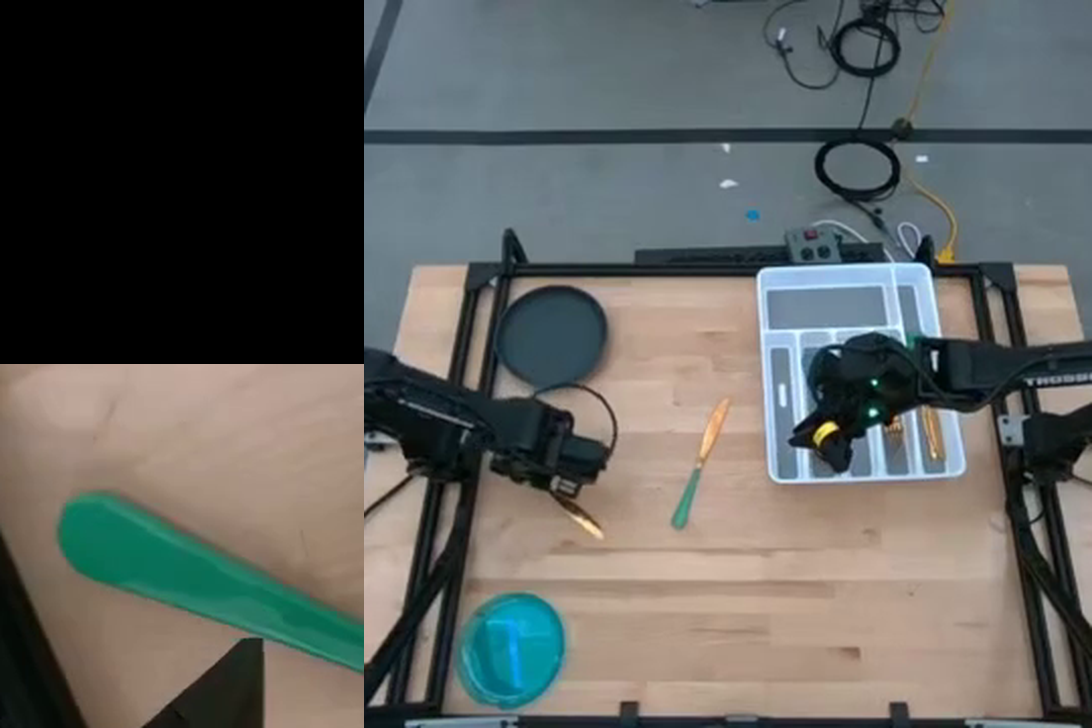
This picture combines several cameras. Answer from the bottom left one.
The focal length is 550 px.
The z-distance from the camera to the green handle at pixel [207, 581] is 5 inches.
In camera coordinates, the spot at [189, 400] has a depth of 5 inches.
The z-distance from the camera to the spot at [129, 559] is 5 inches.
Of the pair the spot at [199, 505] and the spot at [21, 547], the one farther out is the spot at [21, 547].
The segment joining the spot at [199, 505] and the spot at [189, 400] has a length of 1 inch.
